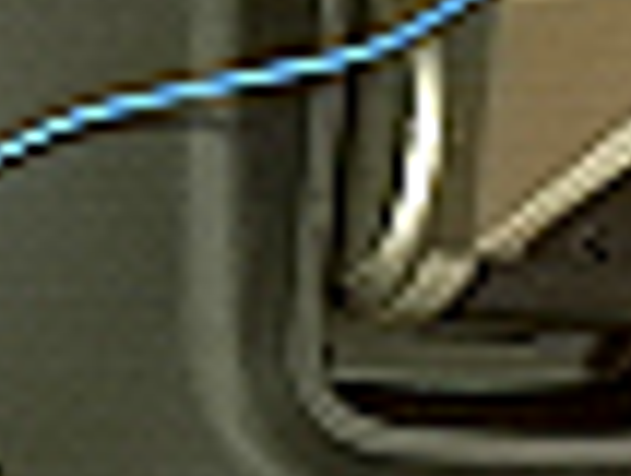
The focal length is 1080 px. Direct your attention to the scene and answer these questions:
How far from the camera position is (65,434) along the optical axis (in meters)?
0.37

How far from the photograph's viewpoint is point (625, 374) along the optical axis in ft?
1.61

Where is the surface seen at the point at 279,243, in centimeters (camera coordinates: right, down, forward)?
(-1.3, 0.3, 39.2)

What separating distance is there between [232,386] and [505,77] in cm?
15.6

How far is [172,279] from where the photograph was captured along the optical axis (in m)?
0.39

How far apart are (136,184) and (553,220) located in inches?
6.02

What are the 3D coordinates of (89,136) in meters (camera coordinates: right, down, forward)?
(-0.079, -0.035, 0.376)

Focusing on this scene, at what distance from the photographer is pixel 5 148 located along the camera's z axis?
355 millimetres

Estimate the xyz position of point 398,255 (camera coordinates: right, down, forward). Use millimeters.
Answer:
(25, 6, 337)

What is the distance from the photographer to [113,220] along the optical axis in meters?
0.38

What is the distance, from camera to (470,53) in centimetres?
31.8

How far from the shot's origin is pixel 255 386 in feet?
1.29

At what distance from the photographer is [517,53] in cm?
30.2

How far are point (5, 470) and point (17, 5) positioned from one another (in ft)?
0.53

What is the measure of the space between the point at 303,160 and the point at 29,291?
10.6 cm

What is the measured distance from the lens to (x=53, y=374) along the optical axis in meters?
0.38

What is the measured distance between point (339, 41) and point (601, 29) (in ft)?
0.35

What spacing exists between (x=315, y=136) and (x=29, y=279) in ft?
0.36
